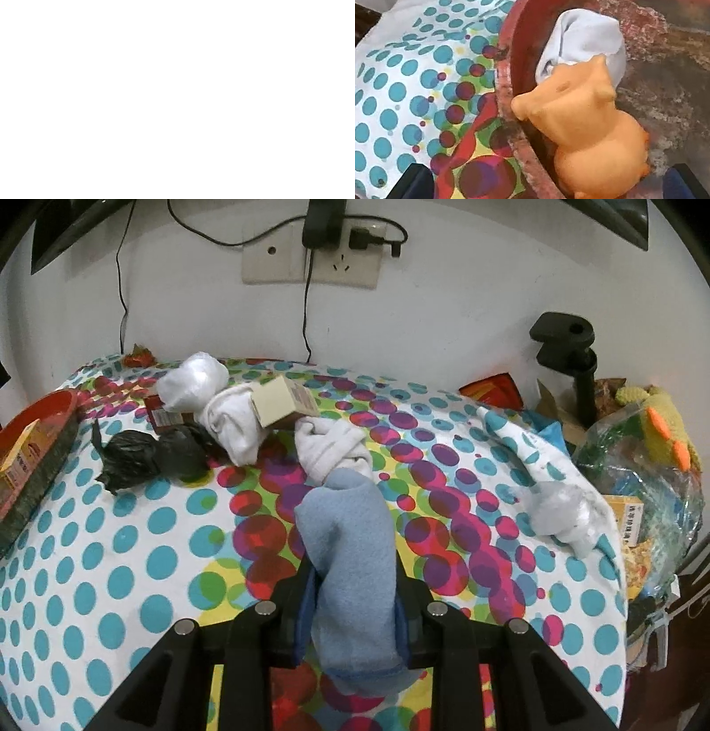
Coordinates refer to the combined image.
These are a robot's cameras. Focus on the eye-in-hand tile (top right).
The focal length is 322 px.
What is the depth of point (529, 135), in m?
0.173
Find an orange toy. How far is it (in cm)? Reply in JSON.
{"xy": [586, 137], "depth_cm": 14.3}
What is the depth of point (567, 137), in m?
0.142
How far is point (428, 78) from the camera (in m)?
0.360
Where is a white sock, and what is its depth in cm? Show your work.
Pixel: (586, 41)
Edges: (545, 45), (625, 48)
Size in pixels = √((625 − 545)² + (48 − 45)²) = 80 px
Real size ≈ 5.0 cm
Depth = focal length × real size ÷ size in pixels = 322 × 5.0 ÷ 80 = 20.1 cm
